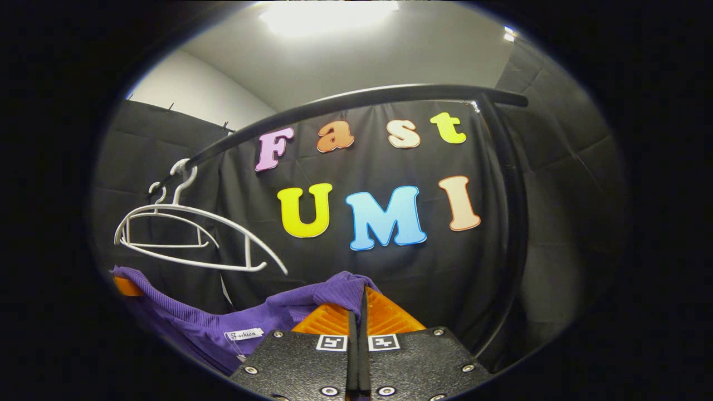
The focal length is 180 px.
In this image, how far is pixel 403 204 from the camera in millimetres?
865

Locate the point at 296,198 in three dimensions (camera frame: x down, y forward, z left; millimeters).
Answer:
(-38, 994, 356)

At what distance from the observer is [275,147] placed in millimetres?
1067

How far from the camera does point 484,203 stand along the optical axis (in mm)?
803

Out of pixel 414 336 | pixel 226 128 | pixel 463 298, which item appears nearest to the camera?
pixel 414 336

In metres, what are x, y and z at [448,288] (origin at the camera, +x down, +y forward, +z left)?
(0.496, 0.743, -0.471)

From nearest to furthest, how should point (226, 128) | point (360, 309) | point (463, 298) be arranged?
1. point (360, 309)
2. point (463, 298)
3. point (226, 128)

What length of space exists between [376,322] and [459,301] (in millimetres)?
990

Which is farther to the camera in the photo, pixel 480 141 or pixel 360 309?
pixel 480 141

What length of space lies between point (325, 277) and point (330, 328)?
2.762 ft

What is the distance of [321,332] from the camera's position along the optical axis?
7.3 cm

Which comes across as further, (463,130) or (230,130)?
(230,130)

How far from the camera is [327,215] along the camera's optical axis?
94.4cm

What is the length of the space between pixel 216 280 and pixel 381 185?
1234 mm

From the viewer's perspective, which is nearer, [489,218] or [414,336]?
[414,336]

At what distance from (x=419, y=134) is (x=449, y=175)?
335 millimetres

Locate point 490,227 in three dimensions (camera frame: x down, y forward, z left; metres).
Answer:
(0.140, 0.755, -0.712)

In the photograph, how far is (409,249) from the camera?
0.809 m

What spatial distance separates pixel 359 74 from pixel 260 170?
209.9cm

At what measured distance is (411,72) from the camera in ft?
5.922

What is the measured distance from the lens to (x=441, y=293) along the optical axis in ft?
2.428

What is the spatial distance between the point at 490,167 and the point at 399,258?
0.784 meters

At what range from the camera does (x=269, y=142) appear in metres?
1.080
